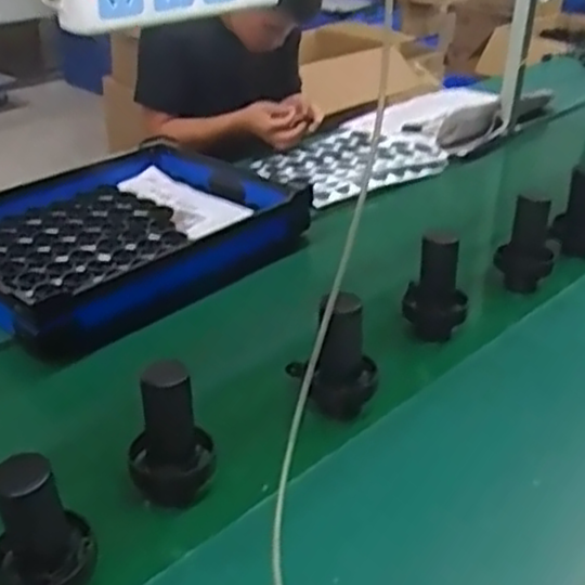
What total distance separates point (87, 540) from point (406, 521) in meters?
0.338

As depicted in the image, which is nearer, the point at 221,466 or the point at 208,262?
the point at 221,466

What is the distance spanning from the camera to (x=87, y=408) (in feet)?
3.665

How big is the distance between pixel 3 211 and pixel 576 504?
1124mm

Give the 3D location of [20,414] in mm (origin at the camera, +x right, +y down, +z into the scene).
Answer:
(-392, 176, 1086)

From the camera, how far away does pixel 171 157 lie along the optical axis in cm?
172.5

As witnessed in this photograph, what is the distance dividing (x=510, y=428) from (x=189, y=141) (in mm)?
1180

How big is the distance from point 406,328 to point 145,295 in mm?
414

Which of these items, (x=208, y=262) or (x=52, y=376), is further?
(x=208, y=262)

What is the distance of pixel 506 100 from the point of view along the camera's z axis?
2081 millimetres

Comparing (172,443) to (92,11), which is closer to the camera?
(92,11)

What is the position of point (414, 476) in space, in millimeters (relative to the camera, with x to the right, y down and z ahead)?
(142, 214, 897)

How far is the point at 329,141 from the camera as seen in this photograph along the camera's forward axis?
77.14 inches

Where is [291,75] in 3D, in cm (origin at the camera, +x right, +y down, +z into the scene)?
(-0.2, -58.6, 206.8)

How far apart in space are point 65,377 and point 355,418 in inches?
17.06

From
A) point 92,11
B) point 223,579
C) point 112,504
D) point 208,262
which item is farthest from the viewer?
point 208,262

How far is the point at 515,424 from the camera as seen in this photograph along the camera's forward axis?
1028 mm

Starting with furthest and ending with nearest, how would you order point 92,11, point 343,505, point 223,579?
point 343,505, point 223,579, point 92,11

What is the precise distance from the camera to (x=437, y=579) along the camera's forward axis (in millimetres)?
776

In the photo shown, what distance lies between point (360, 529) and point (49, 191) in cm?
104.6

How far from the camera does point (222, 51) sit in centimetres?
186.8

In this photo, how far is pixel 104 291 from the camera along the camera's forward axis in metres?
1.144

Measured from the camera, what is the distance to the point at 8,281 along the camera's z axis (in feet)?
4.082
